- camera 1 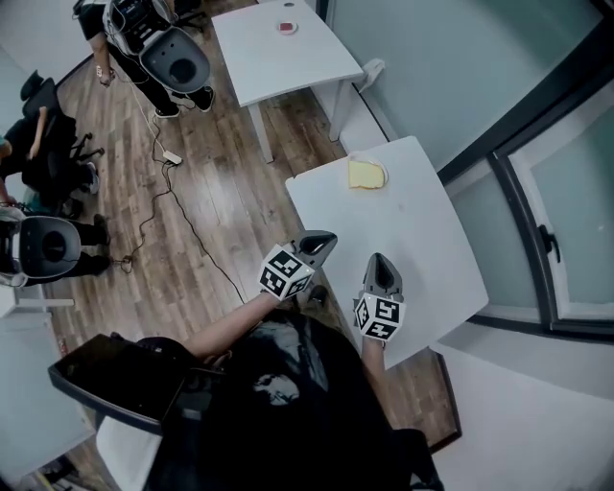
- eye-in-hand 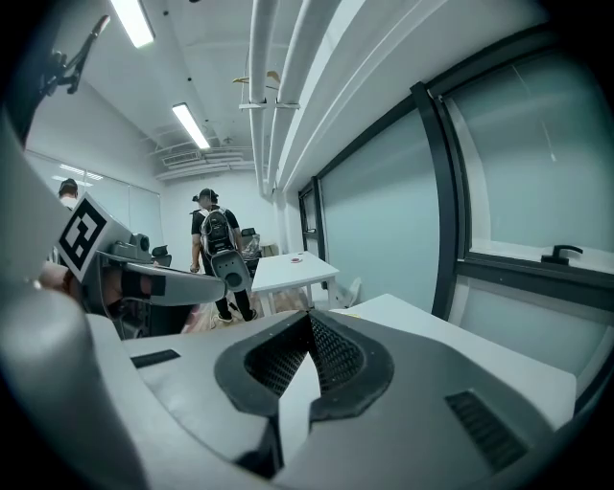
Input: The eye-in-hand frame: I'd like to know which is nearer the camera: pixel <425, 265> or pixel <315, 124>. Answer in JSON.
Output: {"result": "pixel <425, 265>"}
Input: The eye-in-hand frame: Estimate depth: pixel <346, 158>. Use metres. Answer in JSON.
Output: {"result_m": 1.27}
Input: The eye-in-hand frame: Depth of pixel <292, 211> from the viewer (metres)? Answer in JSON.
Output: {"result_m": 2.88}
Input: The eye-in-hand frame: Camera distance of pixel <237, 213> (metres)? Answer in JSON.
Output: {"result_m": 3.38}
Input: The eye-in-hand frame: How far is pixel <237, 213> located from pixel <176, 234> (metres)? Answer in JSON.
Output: {"result_m": 1.73}
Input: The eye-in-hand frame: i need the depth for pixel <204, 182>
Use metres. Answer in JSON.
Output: {"result_m": 3.10}
